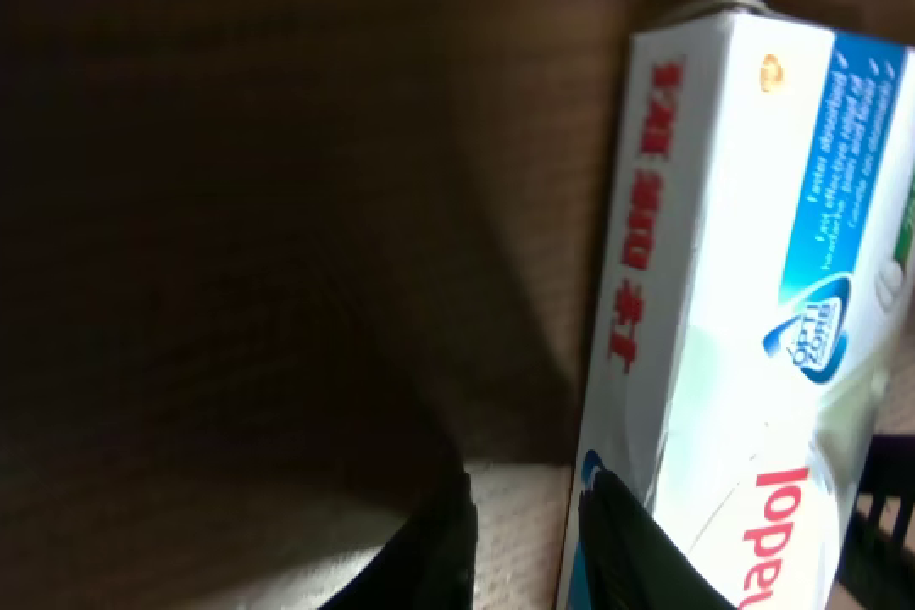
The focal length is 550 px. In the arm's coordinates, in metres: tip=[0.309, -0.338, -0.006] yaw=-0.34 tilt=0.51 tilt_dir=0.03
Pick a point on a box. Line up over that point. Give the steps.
Box: at (788, 116)
Going straight down, the gripper lands at: (504, 482)
Offset right in the image: about 0.030 m
Offset up in the image: about 0.064 m
Image right, in the arm's axes = (cos(yaw), sin(yaw)) = (cos(-0.34), sin(-0.34)) = (0.943, -0.333)
Image up, in the arm's axes = (-sin(yaw), cos(yaw)) = (0.333, 0.943)
Move = offset right * image right + offset up * image up = 0.030 * (0.943, -0.333) + 0.064 * (0.333, 0.943) = (0.050, 0.050) m
New position = tip + move = (0.309, -0.338) + (0.050, 0.050) = (0.359, -0.288) m
Length of the move = sqrt(0.050^2 + 0.050^2) = 0.071 m
Lined up already (within 0.02 m)? 0.071 >= 0.02, so no
